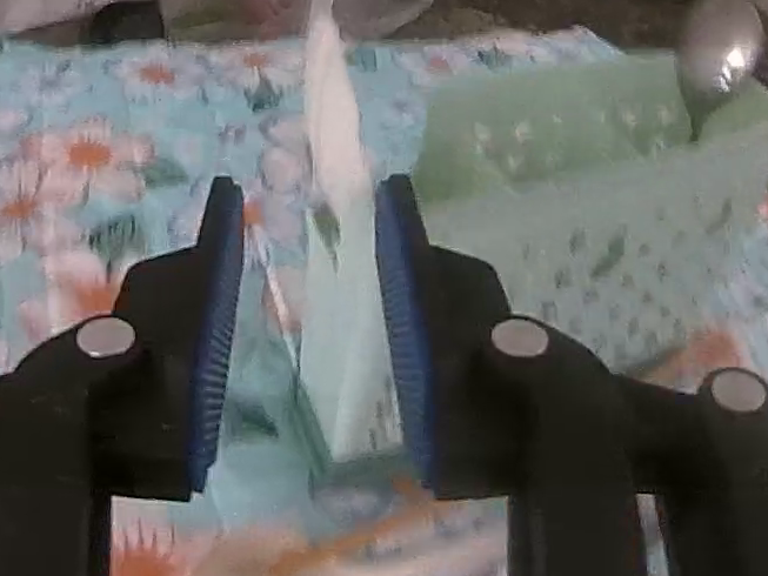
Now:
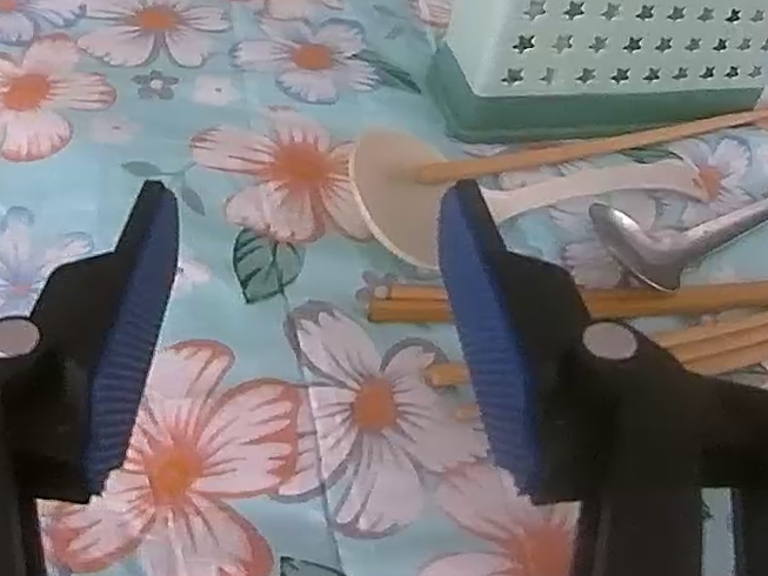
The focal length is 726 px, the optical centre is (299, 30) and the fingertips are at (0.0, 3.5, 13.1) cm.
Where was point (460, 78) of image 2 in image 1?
[319, 429]
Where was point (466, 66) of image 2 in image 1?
[322, 422]
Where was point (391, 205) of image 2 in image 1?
out of view
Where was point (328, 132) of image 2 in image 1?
[170, 527]
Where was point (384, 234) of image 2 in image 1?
out of view
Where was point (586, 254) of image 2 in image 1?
out of view
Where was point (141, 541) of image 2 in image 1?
out of view
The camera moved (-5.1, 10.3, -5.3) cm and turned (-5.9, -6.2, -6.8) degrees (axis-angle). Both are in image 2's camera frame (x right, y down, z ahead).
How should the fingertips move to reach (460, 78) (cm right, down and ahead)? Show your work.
In image 1: (319, 429)
Lens distortion: too large to triangulate
Depth ≈ 30.5 cm
Right of the camera ≈ 6.9 cm
Down from the camera ≈ 2.1 cm
Offset = (right, down, depth) - fingertips = (6.9, 2.1, 30.5) - (0.0, 3.5, 13.1) = (6.9, -1.4, 17.4) cm
If I closed now, would that point be between the fingertips? no
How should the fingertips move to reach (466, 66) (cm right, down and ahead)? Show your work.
In image 1: (322, 422)
Lens distortion: too large to triangulate
Depth ≈ 30.0 cm
Right of the camera = (x - centre x) × depth / focal length = (466 - 299) × 30.0 / 726 = 6.9 cm
Down from the camera = (y - centre y) × depth / focal length = (66 - 30) × 30.0 / 726 = 1.5 cm
Offset = (right, down, depth) - fingertips = (6.9, 1.5, 30.0) - (0.0, 3.5, 13.1) = (6.9, -2.0, 16.9) cm
If I closed now, would that point be between the fingertips? no
